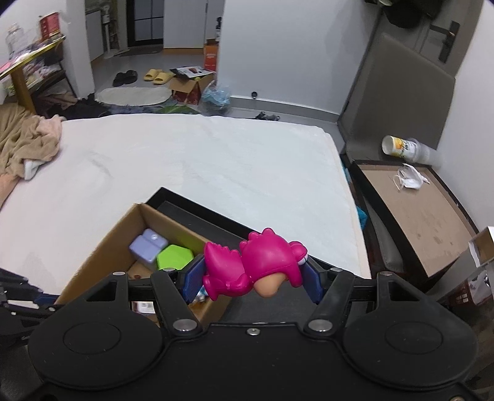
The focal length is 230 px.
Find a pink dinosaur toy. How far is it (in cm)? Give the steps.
Location: (256, 262)
Opposite edges: (206, 266), (306, 260)
Apparent size = sqrt((306 - 206)^2 + (266 - 260)^2) = 100 px
True size ≈ 5.5 cm
Depth = focal length * true size / apparent size = 230 * 5.5 / 100 = 12.7 cm
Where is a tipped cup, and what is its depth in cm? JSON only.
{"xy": [398, 146], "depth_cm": 59.5}
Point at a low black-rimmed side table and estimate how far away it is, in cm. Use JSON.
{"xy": [426, 210], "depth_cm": 52.8}
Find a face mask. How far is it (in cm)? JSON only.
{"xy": [409, 180], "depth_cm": 56.4}
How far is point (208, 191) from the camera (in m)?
0.435
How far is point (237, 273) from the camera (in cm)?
12.0
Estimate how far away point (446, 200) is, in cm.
58.5
